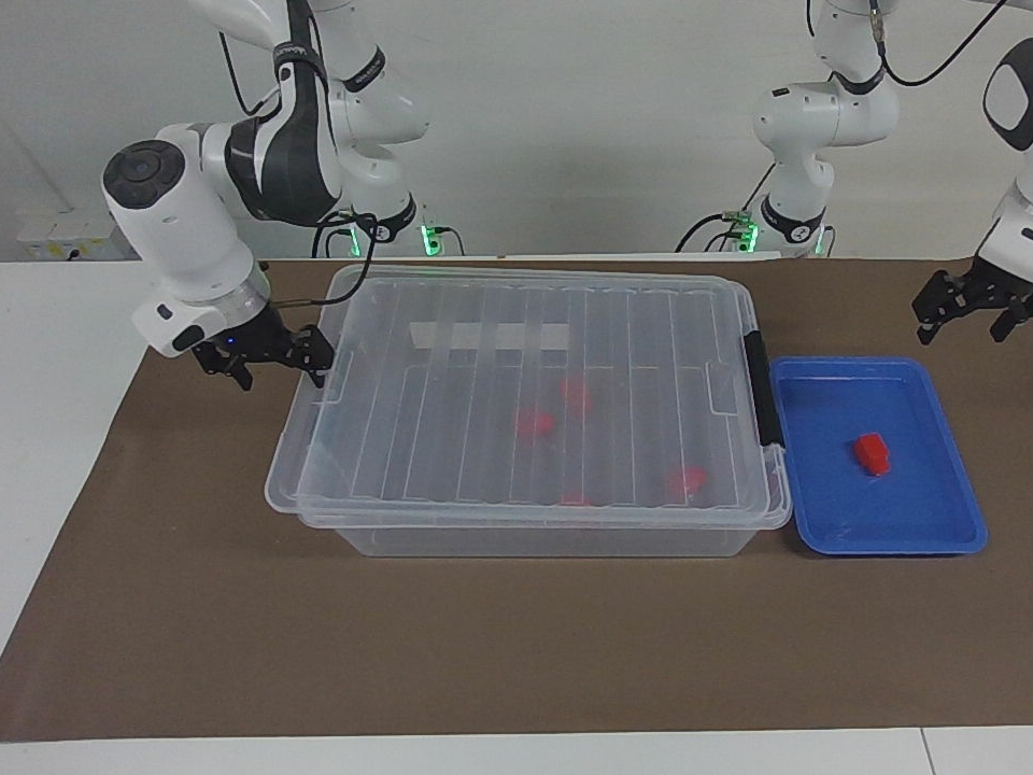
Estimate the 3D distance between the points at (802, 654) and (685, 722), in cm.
17.4
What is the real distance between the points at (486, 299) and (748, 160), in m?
1.165
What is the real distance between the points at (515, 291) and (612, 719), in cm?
58.0
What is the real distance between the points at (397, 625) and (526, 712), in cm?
20.0
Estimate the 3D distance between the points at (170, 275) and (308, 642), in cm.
48.3
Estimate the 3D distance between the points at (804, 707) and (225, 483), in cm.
84.6
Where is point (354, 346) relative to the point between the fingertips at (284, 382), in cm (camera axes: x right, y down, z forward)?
7.6, -5.0, 4.0
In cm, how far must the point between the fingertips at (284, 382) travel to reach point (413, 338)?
17.3
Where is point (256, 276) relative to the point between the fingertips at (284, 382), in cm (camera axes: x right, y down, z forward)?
5.1, -10.9, -17.2
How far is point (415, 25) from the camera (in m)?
1.492
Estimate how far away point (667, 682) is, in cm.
81.9
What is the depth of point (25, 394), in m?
1.044
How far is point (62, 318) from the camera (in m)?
1.138
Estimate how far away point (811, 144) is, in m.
1.147
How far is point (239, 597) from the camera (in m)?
0.869
